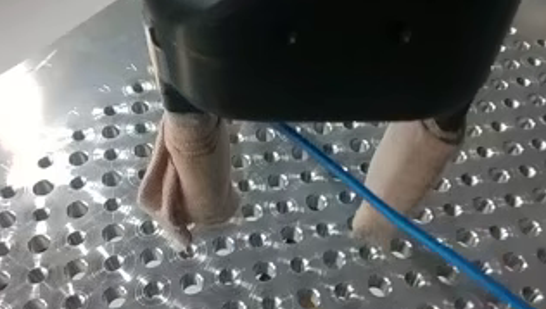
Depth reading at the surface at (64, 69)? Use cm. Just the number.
27.5
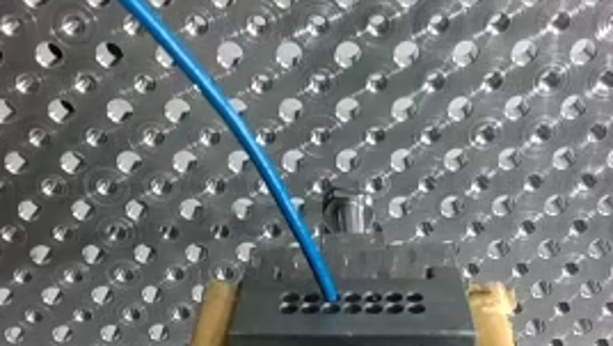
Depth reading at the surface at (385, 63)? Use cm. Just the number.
23.6
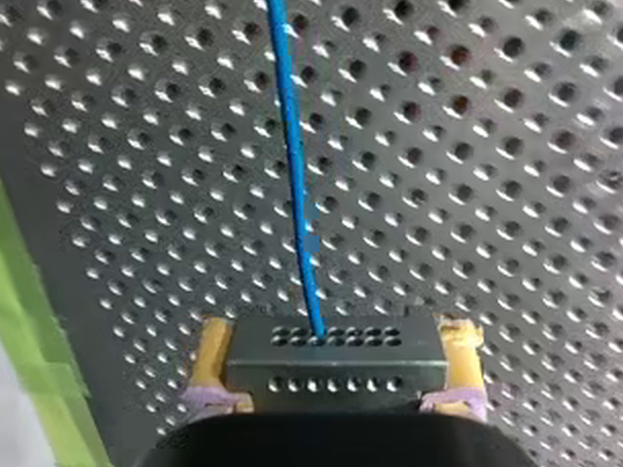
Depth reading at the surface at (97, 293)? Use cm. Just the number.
33.5
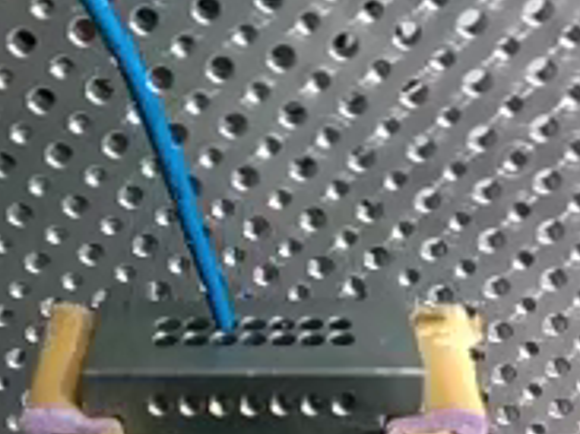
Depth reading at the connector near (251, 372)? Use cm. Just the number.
11.1
